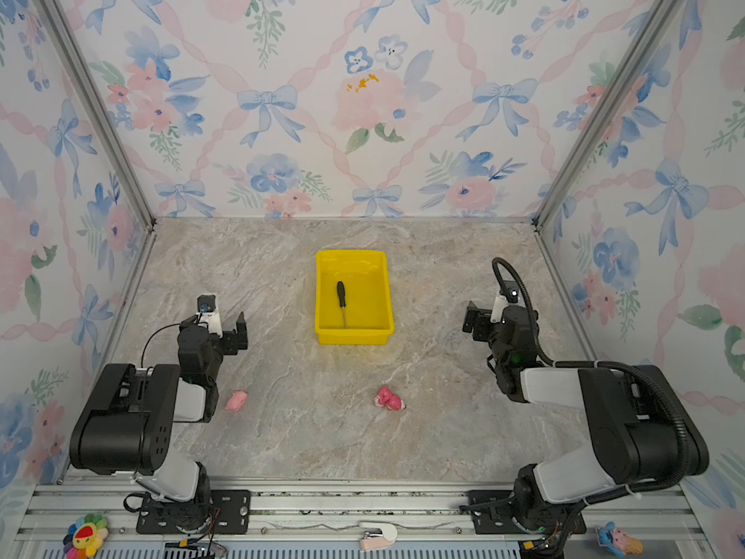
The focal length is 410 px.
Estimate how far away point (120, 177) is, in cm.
109.1
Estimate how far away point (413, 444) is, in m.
0.835
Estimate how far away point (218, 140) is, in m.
1.055
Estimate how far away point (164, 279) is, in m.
1.097
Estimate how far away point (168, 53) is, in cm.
89.0
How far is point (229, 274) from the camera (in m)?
1.100
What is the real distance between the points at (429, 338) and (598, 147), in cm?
62.9
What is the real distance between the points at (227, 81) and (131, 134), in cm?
29.5
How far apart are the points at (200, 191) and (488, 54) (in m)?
0.809
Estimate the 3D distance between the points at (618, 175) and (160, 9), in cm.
106.0
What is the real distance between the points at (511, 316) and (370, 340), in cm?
33.4
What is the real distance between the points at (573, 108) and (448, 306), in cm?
55.9
